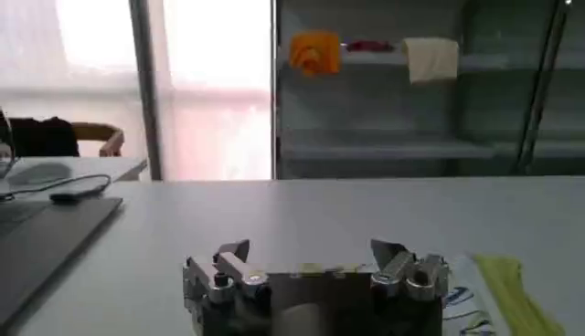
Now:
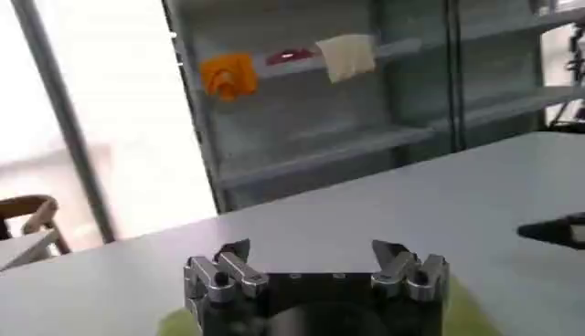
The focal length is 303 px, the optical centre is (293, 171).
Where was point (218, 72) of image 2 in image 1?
[305, 48]
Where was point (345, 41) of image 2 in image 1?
[433, 44]
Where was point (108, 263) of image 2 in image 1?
[212, 196]
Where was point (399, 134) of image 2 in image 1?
[460, 147]
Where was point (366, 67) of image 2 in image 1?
[447, 73]
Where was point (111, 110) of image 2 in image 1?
[186, 61]
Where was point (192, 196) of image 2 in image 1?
[239, 159]
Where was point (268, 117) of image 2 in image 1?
[332, 101]
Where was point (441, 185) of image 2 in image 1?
[524, 202]
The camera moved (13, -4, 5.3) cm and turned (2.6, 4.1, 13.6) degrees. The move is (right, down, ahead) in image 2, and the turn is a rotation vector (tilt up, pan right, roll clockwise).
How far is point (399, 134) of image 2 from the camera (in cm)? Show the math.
Same point in image 1: (460, 147)
Lens distortion: small
Corrected for the turn = (460, 147) rotated by (-2.6, -4.1, -13.6) degrees = (424, 127)
Disparity in x = 424 − 399 = 25 px
Pixels from centre = 424 − 293 = 131 px
Depth = (focal length × move right − pixels from centre × move ahead) ÷ disparity = (303 × 13 − 131 × 5.3) ÷ 25 = (3939 − 694.3) ÷ 25 = 3244.7 ÷ 25 = 129.8 cm
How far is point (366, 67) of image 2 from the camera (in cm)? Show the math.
Same point in image 1: (447, 73)
Lens distortion: small
Corrected for the turn = (447, 73) rotated by (-2.6, -4.1, -13.6) degrees = (395, 61)
Disparity in x = 395 − 366 = 29 px
Pixels from centre = 395 − 293 = 102 px
Depth = (focal length × move right − pixels from centre × move ahead) ÷ disparity = (303 × 13 − 102 × 5.3) ÷ 29 = (3939 − 540.6) ÷ 29 = 3398.4 ÷ 29 = 117.2 cm
